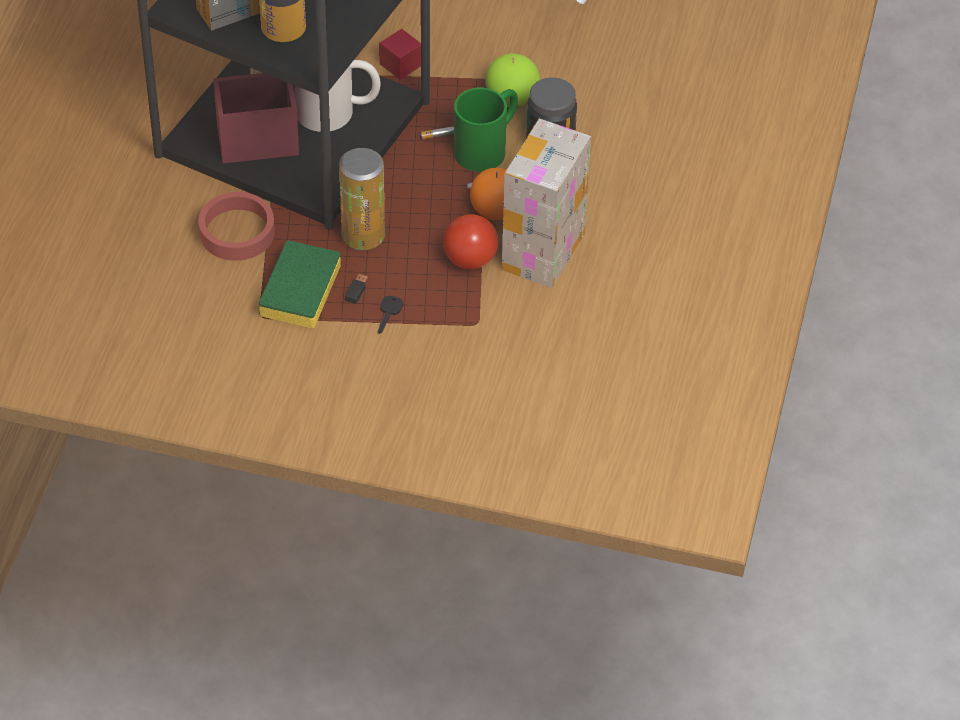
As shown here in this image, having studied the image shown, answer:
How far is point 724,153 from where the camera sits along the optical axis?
3.535 m

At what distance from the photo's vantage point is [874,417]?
13.962 ft

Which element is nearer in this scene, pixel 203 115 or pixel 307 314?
pixel 307 314

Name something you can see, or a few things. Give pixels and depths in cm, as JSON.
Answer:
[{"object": "cube", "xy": [400, 54], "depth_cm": 358.1}]

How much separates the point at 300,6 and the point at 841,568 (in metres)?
1.308

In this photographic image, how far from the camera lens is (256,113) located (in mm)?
3432

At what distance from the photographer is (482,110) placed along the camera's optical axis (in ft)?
11.517

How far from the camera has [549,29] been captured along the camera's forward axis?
12.047 feet

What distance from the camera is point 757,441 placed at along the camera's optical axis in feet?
10.648

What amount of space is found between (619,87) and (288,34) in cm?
51.5

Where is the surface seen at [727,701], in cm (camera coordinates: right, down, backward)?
(34.8, 48.0, -393.1)

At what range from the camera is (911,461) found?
4203mm

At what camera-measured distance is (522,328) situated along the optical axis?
3348 mm

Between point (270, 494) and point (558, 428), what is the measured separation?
988mm

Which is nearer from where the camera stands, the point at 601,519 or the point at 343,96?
the point at 601,519

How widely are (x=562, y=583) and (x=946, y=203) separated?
987 mm

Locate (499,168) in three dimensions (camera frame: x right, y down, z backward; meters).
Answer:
(0.024, -0.236, -3.436)
